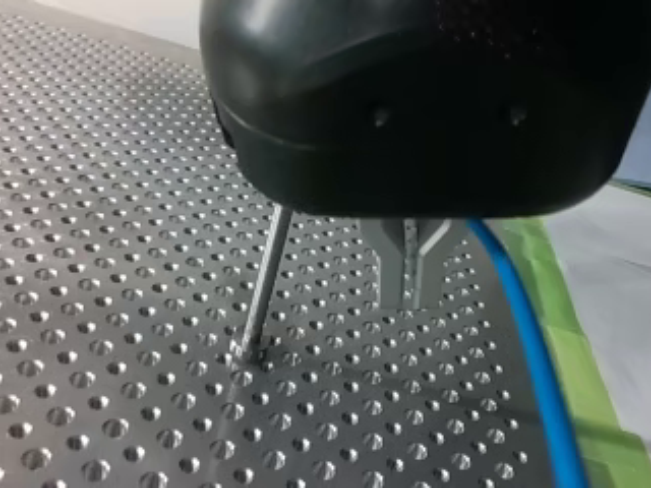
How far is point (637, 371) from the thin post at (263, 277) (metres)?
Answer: 0.248 metres.
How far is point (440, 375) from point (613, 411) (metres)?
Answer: 0.098 metres.
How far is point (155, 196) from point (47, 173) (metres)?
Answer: 0.061 metres.
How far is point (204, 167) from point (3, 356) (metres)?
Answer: 0.221 metres.
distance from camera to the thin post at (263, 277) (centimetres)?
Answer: 26.7 centimetres.
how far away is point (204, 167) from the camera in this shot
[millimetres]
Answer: 445 millimetres.
